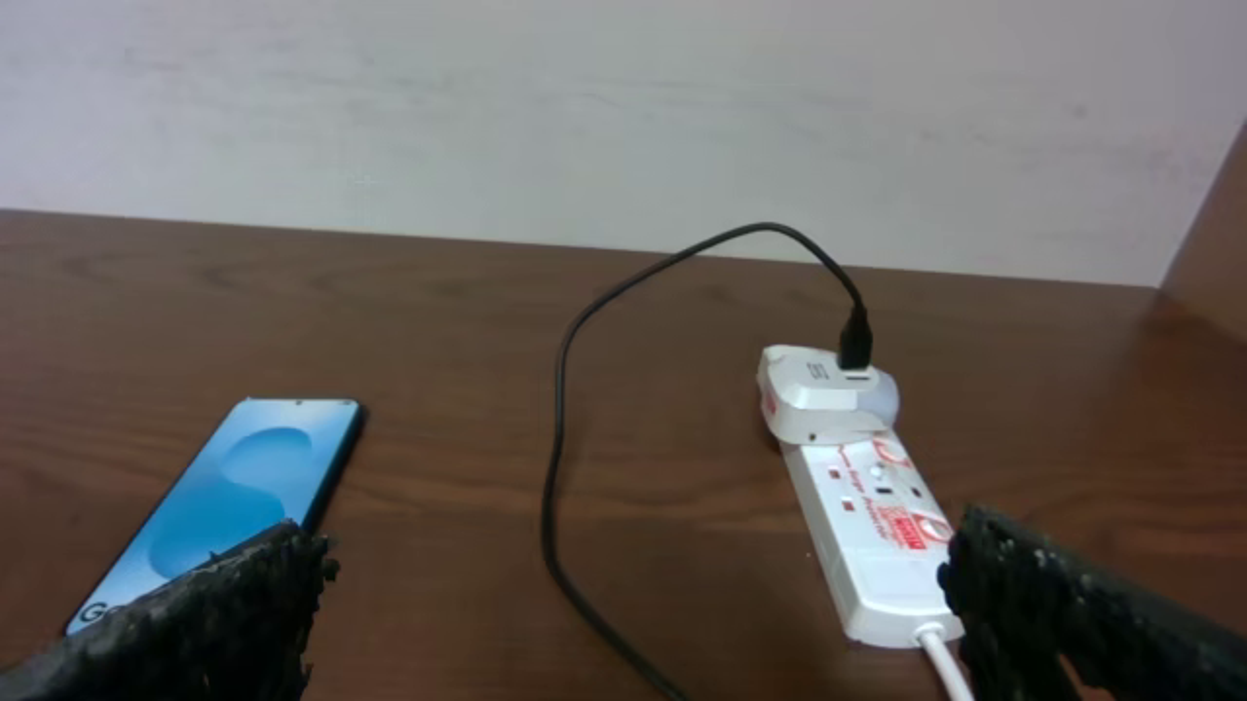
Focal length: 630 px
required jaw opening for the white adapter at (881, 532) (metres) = 0.06
